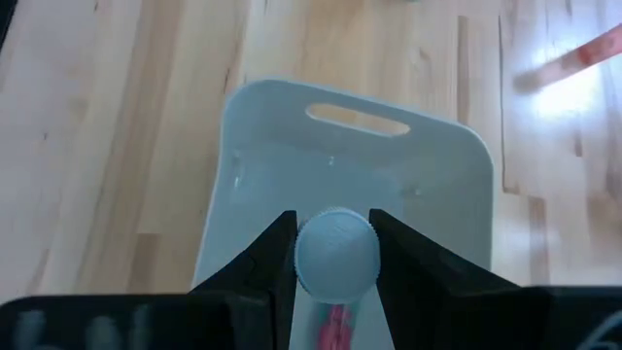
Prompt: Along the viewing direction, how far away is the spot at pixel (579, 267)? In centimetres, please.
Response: 25.9 cm

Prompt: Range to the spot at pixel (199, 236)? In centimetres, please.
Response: 19.7 cm

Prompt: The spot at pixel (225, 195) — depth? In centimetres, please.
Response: 20.0 cm

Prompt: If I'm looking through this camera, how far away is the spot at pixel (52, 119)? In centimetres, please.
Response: 18.9 cm

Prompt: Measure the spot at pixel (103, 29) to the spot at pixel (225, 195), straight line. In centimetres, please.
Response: 13.7 cm

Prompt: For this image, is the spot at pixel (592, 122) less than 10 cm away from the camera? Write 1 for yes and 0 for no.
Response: 0

